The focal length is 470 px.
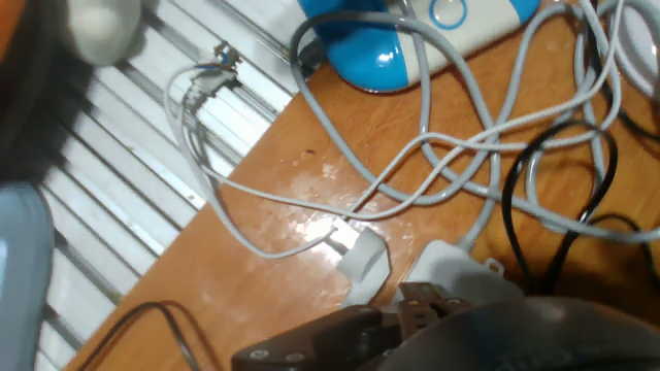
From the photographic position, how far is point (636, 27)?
321 mm

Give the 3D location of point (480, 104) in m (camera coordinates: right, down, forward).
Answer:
(0.101, -0.059, 0.330)

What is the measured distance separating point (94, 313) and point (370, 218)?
0.223 metres

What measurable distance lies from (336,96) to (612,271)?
0.233 meters

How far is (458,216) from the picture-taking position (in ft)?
1.111

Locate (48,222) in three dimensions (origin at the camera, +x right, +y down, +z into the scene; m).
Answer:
(-0.224, 0.027, 0.365)

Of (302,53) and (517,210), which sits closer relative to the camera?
(517,210)

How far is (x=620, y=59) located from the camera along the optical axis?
0.337 m

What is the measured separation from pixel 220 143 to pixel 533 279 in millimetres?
253

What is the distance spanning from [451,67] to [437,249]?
0.465ft

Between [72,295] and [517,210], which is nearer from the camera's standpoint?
[517,210]

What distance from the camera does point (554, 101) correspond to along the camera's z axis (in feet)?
1.132

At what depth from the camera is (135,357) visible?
345 millimetres

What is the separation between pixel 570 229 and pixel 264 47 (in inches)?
10.43

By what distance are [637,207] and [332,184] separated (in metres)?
0.216

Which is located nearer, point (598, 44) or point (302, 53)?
point (598, 44)

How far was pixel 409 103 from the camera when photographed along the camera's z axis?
354 millimetres

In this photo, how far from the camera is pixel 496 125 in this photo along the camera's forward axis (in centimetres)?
32.6

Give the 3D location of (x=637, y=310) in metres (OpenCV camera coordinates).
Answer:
(0.205, 0.084, 0.319)

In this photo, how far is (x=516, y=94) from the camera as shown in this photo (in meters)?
0.328

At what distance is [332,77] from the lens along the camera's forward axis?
1.194ft
